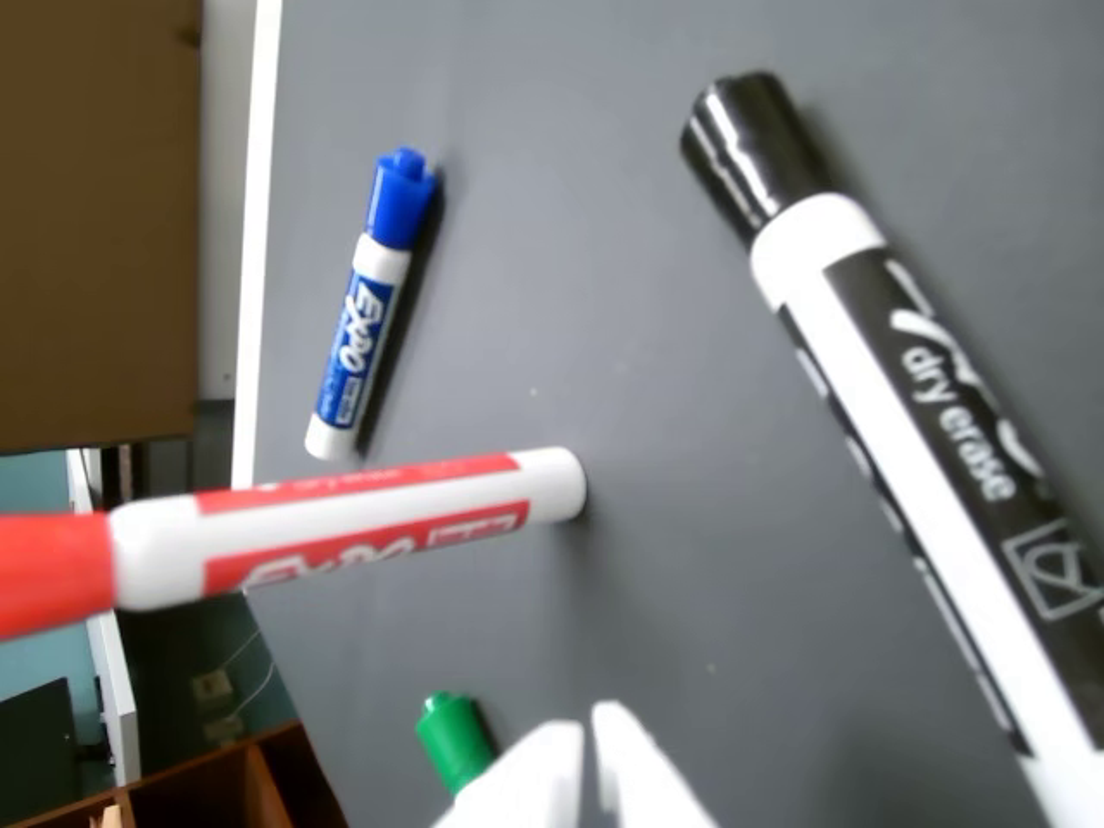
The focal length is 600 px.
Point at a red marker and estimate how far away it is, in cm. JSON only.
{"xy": [185, 547], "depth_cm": 8.9}
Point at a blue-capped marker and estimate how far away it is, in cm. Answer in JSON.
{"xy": [404, 185], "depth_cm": 16.3}
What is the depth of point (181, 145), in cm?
42.5
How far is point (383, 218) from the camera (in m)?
0.170
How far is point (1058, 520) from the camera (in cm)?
6.4
